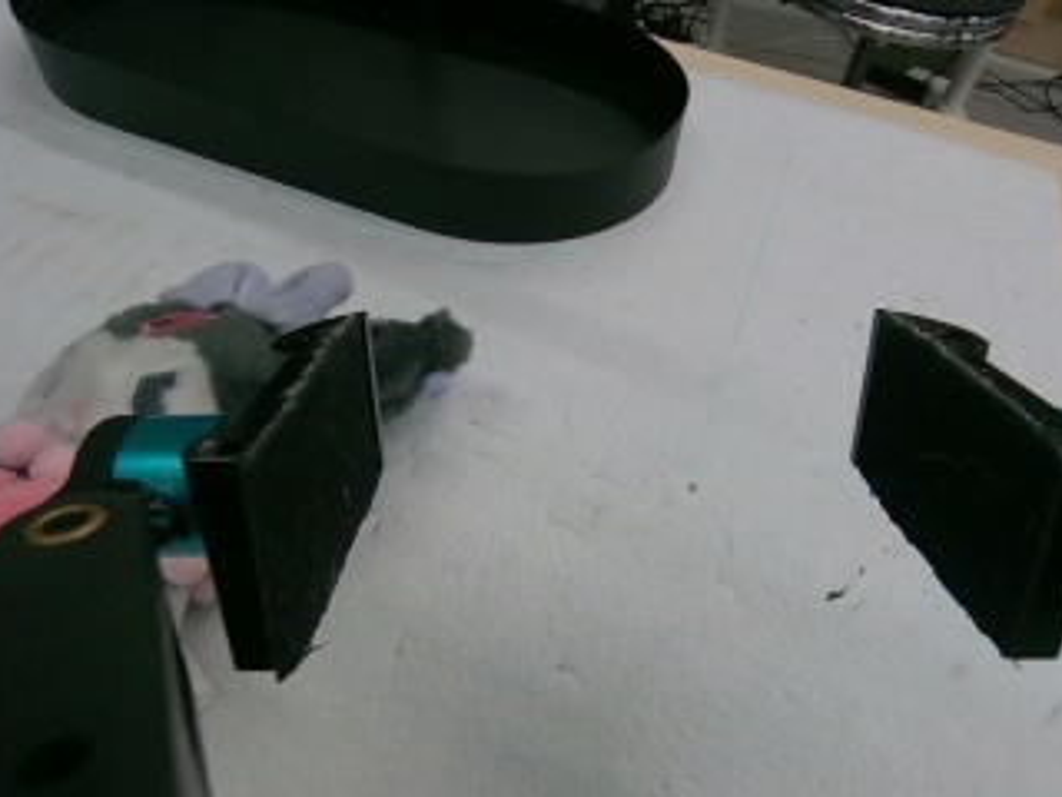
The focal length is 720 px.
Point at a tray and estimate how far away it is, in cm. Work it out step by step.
Position in the image: (476, 117)
Endpoints: (101, 121), (682, 121)
Apparent size = 682 - 101 = 581 px
Physical size ≈ 24.0 cm
Depth = focal length × physical size / apparent size = 720 × 24.0 / 581 = 29.7 cm
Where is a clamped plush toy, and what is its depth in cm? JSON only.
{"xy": [177, 356], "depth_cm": 14.6}
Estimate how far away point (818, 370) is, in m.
0.240
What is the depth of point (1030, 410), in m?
0.077
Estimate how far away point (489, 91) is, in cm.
34.4
